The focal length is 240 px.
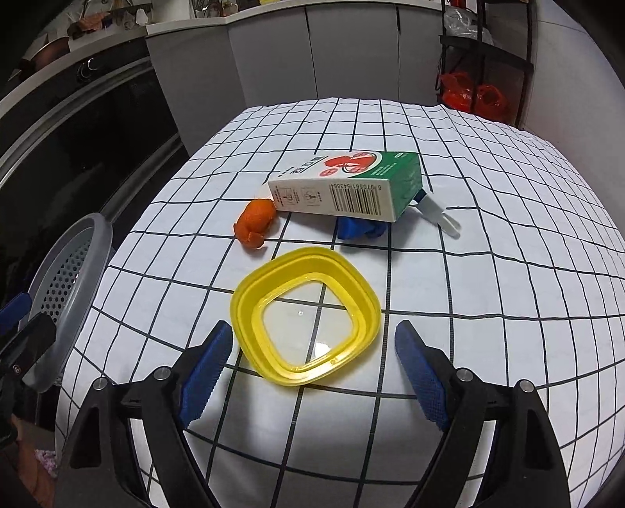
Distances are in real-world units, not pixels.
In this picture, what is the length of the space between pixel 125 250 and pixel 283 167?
0.622ft

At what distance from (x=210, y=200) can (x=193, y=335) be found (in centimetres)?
14.0

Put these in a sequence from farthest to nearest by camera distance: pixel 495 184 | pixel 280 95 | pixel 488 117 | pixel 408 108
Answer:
pixel 280 95, pixel 488 117, pixel 408 108, pixel 495 184

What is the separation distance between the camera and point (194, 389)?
69 millimetres

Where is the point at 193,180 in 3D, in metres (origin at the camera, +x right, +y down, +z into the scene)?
(-0.145, -0.104, 0.251)

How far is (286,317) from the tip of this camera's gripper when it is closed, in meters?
0.020

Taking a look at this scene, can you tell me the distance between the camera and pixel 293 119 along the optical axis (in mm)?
319

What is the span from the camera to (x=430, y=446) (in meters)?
0.082

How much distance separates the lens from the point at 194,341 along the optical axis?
0.436ft

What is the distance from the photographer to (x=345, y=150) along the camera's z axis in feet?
0.797

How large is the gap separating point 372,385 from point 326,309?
5.0 cm

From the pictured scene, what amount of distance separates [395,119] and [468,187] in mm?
183

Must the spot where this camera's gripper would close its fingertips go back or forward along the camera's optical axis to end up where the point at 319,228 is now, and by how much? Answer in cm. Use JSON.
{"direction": "forward", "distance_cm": 4.6}

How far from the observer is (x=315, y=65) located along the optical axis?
29.03 inches

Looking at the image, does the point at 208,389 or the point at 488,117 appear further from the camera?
the point at 488,117

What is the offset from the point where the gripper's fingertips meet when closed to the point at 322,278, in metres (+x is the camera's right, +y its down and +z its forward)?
(0.004, -0.030, 0.017)

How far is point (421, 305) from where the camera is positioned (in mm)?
129

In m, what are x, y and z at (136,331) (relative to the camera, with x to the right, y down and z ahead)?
(-0.133, 0.049, 0.139)

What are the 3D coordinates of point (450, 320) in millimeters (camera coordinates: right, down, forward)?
(78, 31, 120)

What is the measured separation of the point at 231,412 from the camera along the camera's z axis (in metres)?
0.106

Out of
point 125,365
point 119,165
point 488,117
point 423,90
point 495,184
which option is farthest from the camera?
point 423,90

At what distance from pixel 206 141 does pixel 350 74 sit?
0.639 meters

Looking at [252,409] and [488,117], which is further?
[488,117]

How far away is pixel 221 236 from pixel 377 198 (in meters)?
0.127

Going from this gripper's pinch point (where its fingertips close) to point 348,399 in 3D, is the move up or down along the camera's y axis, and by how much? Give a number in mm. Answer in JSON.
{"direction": "down", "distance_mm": 29}

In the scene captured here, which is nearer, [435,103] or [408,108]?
[408,108]

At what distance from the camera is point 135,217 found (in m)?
0.492
